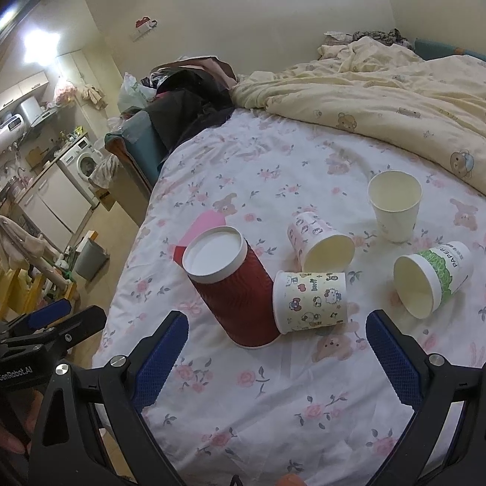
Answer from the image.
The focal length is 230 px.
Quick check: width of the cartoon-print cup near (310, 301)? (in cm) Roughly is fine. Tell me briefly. Around 7 centimetres, I'd say.
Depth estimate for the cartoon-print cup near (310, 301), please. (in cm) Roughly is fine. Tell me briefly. 21 centimetres or so.
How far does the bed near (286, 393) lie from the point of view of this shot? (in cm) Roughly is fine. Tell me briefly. That's 20 centimetres.
